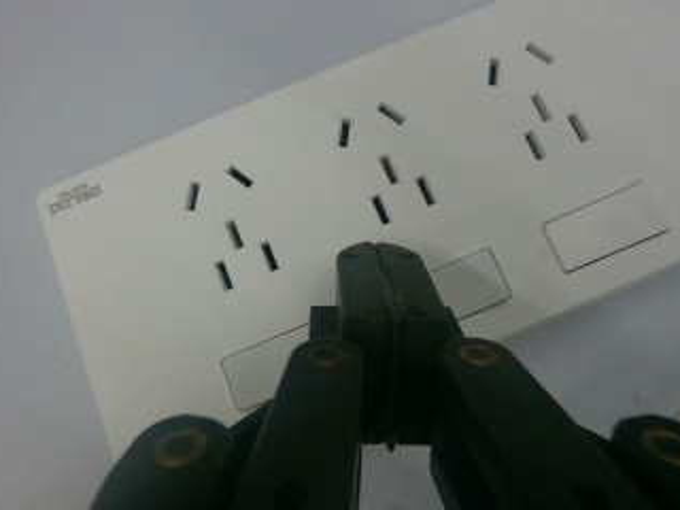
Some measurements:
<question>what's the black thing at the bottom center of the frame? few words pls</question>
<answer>robot gripper with closed jaws</answer>
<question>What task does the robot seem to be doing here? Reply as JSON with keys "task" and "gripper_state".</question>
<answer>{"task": "possibly pressing a switch on a white socket panel", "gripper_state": "closed"}</answer>
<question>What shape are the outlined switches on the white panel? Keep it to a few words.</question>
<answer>rectangular, rounded corners</answer>
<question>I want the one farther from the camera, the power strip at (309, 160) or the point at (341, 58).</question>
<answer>point at (341, 58)</answer>
